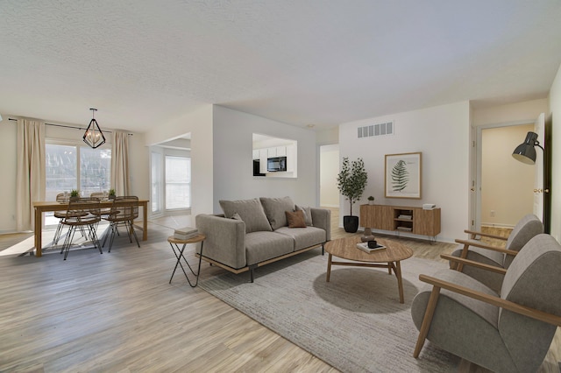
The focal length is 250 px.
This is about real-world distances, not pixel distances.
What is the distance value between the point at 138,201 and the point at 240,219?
9.05 feet

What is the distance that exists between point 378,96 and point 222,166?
9.90 feet

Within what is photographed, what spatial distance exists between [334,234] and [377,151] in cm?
210

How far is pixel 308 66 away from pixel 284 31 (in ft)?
2.64

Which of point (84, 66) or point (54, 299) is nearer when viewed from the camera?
point (54, 299)

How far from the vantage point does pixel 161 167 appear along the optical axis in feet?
27.1

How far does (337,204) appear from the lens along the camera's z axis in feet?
35.8

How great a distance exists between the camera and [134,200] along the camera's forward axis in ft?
16.1

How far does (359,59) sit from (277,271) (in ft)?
9.09

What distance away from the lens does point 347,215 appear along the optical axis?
6156mm

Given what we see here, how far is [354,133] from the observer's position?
19.8 feet

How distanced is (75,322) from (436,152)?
578 cm

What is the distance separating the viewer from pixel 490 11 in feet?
6.97

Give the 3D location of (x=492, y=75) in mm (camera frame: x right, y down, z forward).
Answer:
(2847, -1491, 3395)

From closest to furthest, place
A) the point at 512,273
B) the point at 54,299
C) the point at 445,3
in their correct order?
the point at 512,273
the point at 445,3
the point at 54,299

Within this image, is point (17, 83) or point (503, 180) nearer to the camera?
point (17, 83)

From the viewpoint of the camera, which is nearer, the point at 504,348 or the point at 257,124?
the point at 504,348

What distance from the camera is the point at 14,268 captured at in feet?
11.1

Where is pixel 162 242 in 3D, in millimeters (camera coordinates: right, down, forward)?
(-2241, 1074, 4797)

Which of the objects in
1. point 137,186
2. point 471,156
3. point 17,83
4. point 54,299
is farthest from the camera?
point 137,186

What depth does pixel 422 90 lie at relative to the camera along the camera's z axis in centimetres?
397

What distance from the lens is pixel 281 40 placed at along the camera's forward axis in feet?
8.33

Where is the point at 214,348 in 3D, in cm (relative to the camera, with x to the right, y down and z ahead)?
(-47, 115, 180)
